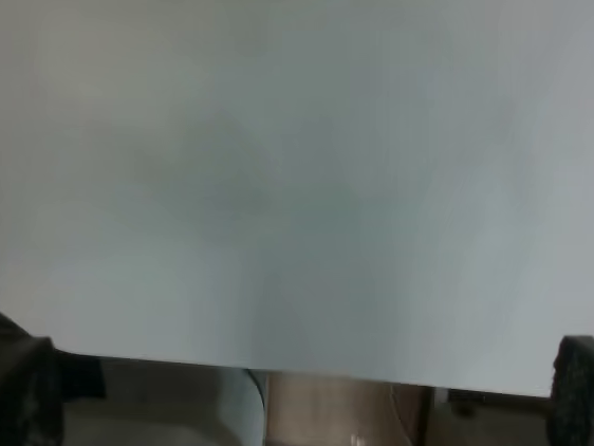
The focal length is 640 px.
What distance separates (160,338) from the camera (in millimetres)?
242

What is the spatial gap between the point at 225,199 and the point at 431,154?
0.08m

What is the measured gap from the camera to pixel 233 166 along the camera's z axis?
0.23 metres

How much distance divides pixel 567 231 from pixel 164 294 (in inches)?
5.90

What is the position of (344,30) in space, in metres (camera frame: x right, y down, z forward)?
(0.017, -0.069, 0.229)

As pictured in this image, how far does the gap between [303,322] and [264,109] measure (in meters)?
0.08

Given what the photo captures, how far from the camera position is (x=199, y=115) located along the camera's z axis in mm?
233

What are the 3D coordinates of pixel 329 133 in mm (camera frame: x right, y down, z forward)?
(12, -32, 234)

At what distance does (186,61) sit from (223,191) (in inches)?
1.90

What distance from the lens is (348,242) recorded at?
23.8 cm

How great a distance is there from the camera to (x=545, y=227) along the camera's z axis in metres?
0.24

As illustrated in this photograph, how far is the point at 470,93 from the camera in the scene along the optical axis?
0.23m

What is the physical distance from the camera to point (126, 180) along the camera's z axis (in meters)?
0.23

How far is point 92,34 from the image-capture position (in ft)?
0.75

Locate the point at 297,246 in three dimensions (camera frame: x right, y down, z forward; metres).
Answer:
(0.000, 0.009, 0.238)

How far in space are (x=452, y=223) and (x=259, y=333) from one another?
82mm

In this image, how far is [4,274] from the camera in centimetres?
23.9

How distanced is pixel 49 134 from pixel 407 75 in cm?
13.1
